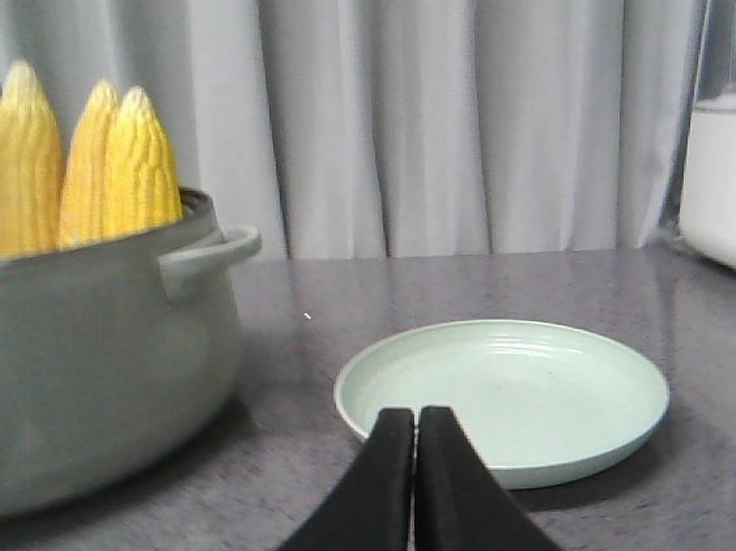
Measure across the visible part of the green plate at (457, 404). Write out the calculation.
True size ≈ 18.7 cm
Endpoints: (336, 404), (667, 404)
Size in the image = 667 - 336 = 331 px
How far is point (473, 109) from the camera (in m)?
0.747
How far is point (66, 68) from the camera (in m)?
0.768
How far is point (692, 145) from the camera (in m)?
0.699
